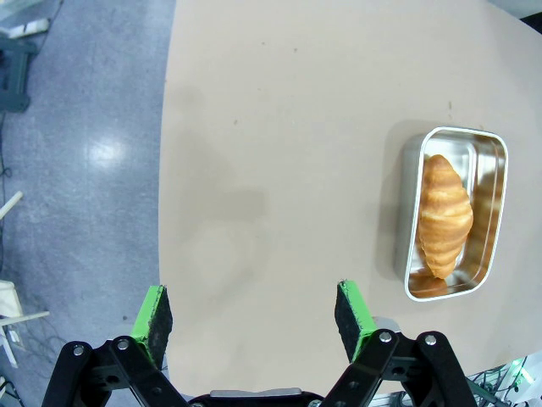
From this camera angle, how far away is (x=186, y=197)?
31.1cm

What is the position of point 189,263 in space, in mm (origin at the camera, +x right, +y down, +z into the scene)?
(-90, 61, 328)

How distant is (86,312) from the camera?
1.264m

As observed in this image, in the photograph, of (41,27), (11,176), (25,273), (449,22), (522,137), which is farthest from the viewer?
(25,273)

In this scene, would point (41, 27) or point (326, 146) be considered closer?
point (326, 146)

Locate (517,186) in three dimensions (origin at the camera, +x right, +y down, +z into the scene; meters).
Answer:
(0.348, -0.031, 0.334)

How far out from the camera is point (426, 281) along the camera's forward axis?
33.4 centimetres

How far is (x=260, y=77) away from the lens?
28.7 cm

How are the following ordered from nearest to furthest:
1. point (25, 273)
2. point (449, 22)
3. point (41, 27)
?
point (449, 22), point (41, 27), point (25, 273)

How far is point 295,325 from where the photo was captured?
1.172 ft

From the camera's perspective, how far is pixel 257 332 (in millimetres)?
356

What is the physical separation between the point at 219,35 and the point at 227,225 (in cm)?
19.8

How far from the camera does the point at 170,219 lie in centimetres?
31.5

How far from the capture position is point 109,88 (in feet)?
3.402

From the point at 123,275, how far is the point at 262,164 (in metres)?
1.173

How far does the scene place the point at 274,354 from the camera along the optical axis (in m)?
0.367

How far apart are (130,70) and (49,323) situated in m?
1.353

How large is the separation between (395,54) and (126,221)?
3.823 ft

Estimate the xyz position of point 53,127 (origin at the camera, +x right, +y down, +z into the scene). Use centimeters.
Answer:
(-92.8, -34.3, 105.1)

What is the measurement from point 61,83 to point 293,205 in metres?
1.254

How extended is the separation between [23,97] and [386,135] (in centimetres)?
143.6

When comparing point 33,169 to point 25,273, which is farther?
point 25,273

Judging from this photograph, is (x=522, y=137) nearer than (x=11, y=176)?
Yes
